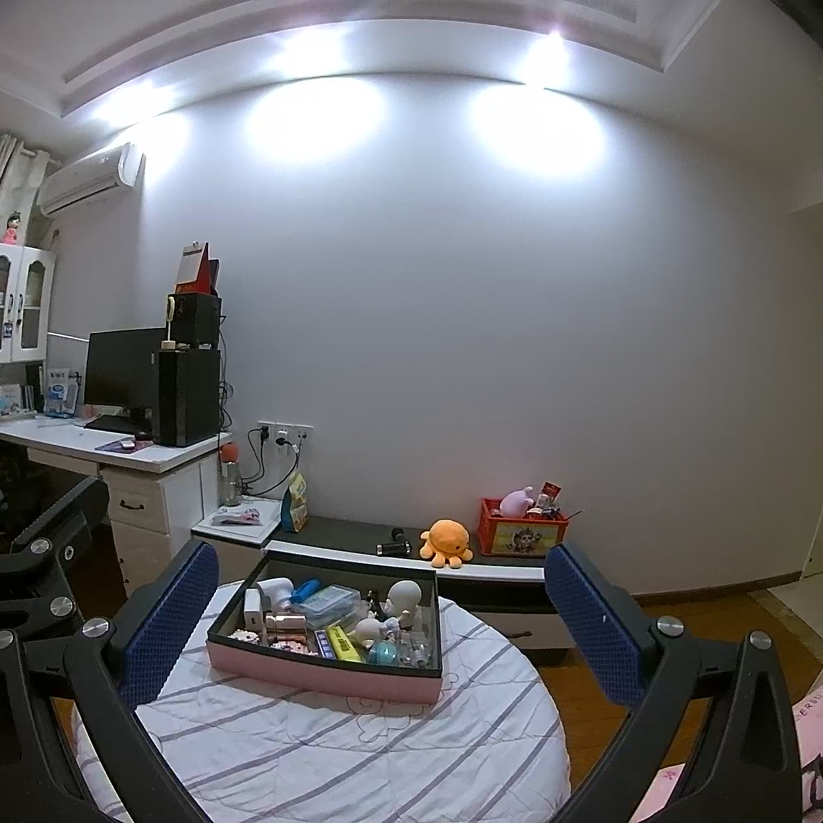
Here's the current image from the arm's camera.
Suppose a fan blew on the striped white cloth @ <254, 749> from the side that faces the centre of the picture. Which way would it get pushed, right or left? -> Left.
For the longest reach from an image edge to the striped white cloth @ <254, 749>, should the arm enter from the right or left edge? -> Right.
